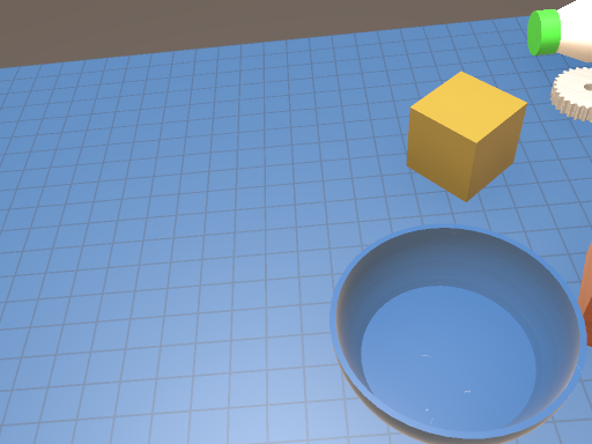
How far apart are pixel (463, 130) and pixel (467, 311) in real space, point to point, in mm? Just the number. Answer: 99
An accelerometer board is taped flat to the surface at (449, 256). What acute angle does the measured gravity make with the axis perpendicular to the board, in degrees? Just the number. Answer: 70
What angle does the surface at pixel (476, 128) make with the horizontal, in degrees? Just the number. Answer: 0
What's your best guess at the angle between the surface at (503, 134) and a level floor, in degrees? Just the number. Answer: 90
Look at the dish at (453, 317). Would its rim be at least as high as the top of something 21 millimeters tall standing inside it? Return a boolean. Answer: True
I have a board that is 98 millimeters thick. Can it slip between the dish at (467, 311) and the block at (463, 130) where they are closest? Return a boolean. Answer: False
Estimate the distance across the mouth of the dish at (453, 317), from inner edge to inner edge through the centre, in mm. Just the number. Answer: 103
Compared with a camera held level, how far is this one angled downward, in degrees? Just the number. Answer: 48
